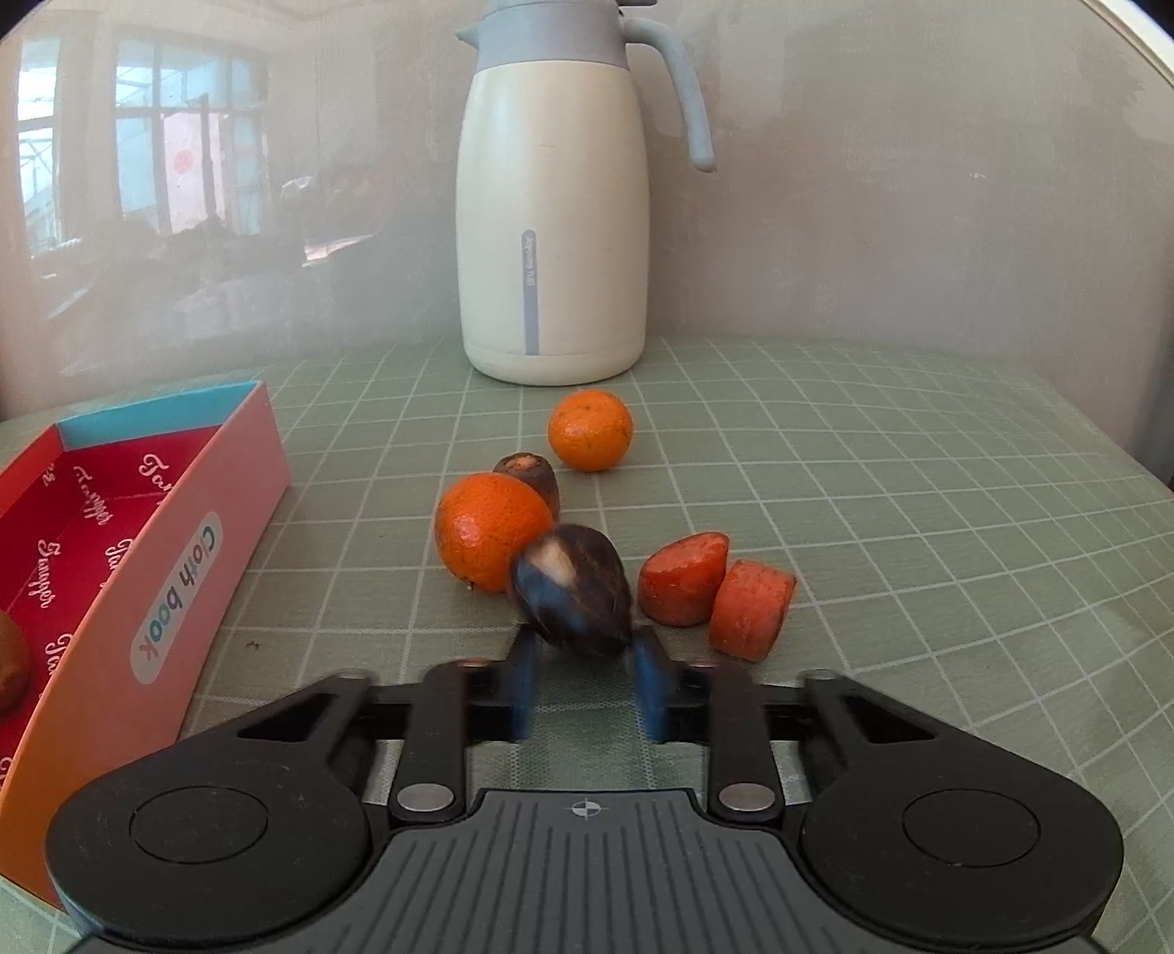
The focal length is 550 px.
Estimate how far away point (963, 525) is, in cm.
23.0
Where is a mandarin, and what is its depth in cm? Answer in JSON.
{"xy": [492, 530], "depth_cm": 17.6}
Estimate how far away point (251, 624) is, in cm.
18.0
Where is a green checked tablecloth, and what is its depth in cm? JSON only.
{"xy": [918, 514], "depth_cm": 23.8}
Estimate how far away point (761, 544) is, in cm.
22.2
